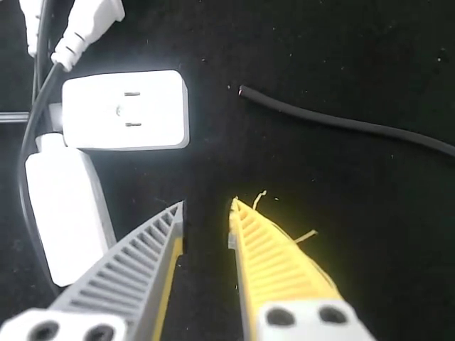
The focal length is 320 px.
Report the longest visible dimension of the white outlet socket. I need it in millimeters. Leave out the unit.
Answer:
50
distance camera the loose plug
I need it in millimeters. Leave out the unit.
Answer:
133
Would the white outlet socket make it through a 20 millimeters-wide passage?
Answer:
no
